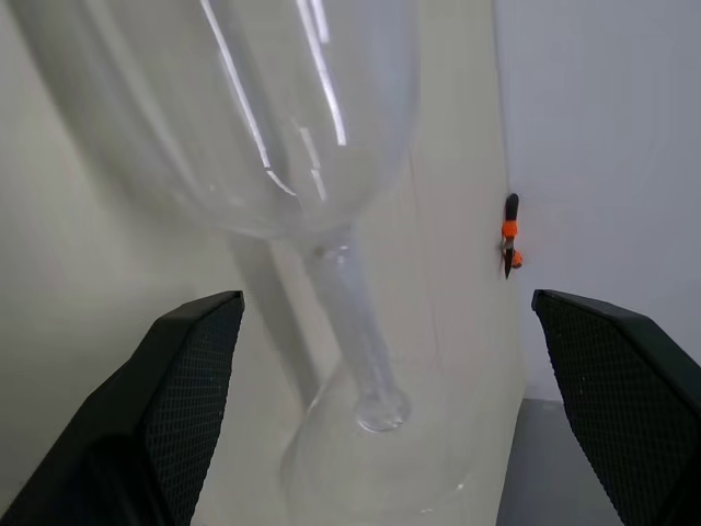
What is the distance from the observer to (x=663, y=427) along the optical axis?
62 millimetres

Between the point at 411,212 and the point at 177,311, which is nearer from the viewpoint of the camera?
the point at 177,311

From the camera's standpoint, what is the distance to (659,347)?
6.8 cm

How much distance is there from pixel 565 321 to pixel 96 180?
0.103 meters

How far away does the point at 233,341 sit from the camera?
97 millimetres

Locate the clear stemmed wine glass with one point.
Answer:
[330, 219]

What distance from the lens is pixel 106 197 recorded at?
0.093 metres

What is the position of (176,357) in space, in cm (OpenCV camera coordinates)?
(-2.6, 1.5, 6.6)

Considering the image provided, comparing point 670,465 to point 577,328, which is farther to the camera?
point 577,328

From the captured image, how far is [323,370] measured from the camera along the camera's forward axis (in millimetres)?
167

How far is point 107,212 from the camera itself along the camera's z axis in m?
0.093

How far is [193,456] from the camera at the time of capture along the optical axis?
0.071 metres

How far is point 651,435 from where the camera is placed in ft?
0.210

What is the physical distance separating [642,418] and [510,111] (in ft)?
1.874

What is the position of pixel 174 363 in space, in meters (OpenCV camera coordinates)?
(-0.026, 0.015, 0.065)

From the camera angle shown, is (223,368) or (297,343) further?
(297,343)
